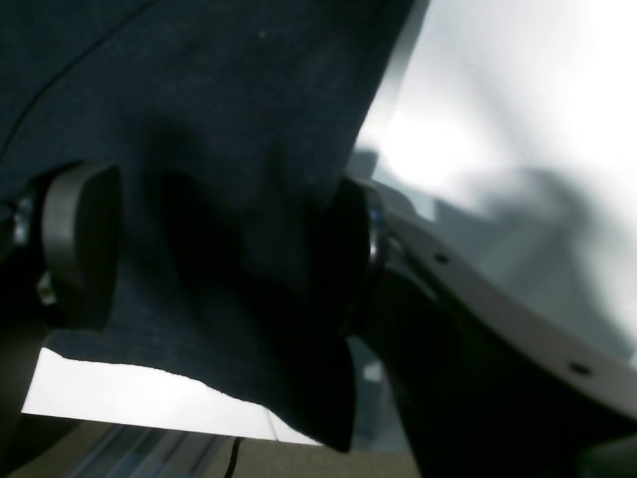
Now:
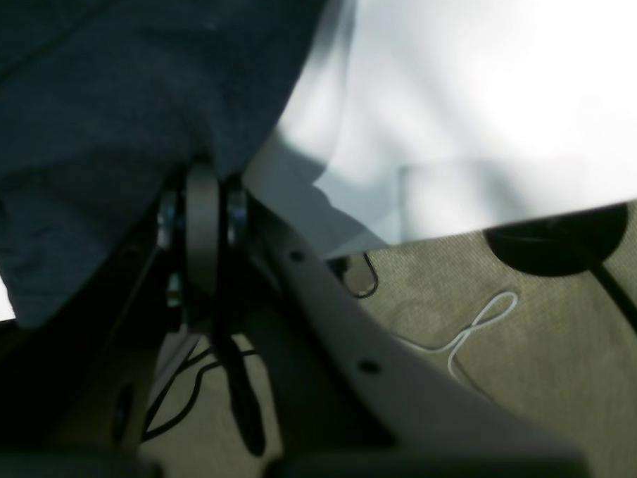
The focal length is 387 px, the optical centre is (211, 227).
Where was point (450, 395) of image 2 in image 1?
on the gripper
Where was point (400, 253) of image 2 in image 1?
hidden
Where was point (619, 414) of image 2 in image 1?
out of view
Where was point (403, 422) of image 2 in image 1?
on the gripper
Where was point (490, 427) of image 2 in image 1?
on the gripper
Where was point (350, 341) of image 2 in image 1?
on the gripper
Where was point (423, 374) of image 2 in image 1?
on the gripper
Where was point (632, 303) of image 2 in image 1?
out of view
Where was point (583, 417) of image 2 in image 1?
out of view
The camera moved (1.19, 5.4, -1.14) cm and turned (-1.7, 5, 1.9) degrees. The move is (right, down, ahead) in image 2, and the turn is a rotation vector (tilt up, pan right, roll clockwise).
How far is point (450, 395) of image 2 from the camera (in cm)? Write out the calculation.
In image 1: it moves with the camera, so can't triangulate
Depth ≈ 5.2 cm
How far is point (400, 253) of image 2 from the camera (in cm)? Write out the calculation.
In image 1: hidden, so can't triangulate
Depth ≈ 84.7 cm
